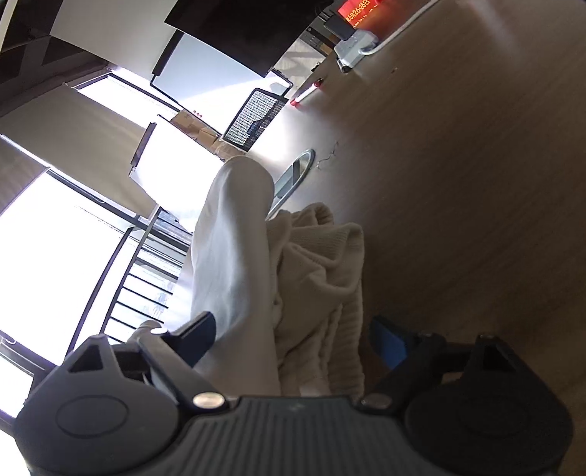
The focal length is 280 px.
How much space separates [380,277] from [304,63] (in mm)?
1996

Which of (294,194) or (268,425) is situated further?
(294,194)

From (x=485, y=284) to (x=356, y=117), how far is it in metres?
0.299

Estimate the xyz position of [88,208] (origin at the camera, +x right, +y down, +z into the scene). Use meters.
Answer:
(-1.743, -0.278, 1.973)

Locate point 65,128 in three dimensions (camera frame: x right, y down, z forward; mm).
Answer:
(-2271, -1133, 2016)

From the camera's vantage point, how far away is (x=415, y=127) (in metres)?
0.226

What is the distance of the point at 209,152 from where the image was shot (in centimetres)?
194.5

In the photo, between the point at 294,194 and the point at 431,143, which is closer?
the point at 431,143

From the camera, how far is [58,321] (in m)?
1.373

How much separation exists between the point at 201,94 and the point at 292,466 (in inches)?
83.49

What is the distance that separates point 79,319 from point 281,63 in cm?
223.3

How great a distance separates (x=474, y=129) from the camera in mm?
162

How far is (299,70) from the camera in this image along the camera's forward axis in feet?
5.775

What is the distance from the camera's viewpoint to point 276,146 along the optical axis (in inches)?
26.57

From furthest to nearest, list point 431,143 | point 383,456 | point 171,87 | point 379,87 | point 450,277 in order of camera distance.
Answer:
point 171,87 > point 379,87 > point 431,143 > point 450,277 > point 383,456

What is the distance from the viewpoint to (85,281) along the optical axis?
1.654 meters

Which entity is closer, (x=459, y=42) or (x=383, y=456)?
(x=383, y=456)

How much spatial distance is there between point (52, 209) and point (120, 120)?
1.485 m

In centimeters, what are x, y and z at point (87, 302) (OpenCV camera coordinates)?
(-141.5, 42.3, 155.5)

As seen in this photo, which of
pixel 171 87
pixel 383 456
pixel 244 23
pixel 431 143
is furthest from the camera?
pixel 171 87

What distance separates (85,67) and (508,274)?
4.718 m

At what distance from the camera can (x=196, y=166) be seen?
6.544 feet

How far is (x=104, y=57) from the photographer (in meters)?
1.526
